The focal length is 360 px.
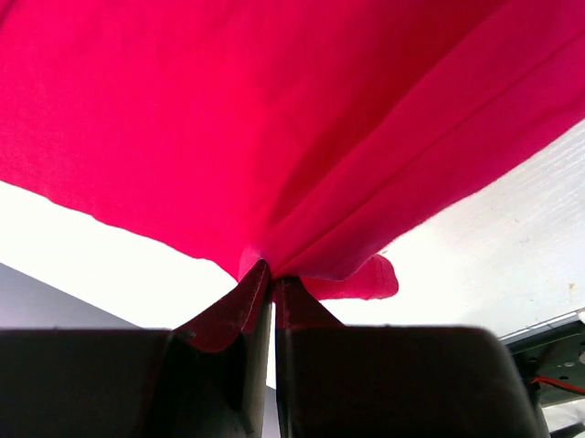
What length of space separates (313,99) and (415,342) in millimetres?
166

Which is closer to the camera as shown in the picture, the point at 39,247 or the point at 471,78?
the point at 471,78

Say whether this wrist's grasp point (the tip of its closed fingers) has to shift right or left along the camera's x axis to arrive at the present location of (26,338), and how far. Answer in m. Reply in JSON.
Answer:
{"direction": "left", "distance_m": 0.020}

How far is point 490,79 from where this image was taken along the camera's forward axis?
0.498ft

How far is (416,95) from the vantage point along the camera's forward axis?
0.549 ft

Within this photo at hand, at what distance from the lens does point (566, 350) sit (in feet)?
0.953

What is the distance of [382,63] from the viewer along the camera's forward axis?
16.4 cm

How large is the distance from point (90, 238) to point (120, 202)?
0.069m

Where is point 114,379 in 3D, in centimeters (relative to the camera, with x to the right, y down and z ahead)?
(-1.6, 1.4, 3.2)

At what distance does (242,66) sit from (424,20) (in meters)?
0.085

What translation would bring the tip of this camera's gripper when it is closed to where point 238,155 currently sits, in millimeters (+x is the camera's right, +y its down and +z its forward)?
(-25, -59, 66)

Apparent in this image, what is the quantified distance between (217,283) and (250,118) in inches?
6.68

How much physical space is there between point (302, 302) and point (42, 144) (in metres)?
0.237

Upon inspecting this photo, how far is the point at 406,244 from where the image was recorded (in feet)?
0.784

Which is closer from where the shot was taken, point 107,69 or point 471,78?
point 471,78

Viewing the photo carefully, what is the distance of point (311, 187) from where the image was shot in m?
0.218

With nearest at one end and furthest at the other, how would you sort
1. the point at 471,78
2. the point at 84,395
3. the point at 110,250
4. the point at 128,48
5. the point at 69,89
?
the point at 84,395 → the point at 471,78 → the point at 128,48 → the point at 69,89 → the point at 110,250

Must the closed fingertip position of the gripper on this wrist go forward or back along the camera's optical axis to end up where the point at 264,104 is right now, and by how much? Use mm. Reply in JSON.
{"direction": "forward", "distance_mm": 40}

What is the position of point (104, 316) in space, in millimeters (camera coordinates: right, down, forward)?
(-215, 107, 413)

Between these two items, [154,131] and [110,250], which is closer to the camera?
[154,131]

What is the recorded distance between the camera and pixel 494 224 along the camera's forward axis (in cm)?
21.4

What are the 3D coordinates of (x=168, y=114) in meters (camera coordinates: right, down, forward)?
(-0.069, -0.064, 0.205)

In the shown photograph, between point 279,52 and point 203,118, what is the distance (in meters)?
0.059

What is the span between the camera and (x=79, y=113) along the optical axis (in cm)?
21.6

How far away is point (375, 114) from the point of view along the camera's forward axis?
0.593ft

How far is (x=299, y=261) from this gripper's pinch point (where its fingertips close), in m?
0.015

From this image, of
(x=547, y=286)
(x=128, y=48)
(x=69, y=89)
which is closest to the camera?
(x=128, y=48)
